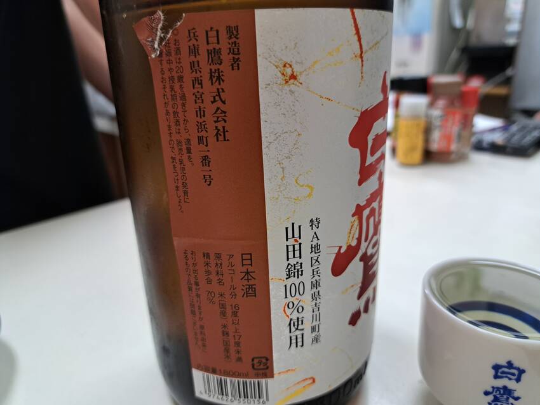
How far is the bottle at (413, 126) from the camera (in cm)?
56.7
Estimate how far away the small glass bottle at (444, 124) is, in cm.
57.6
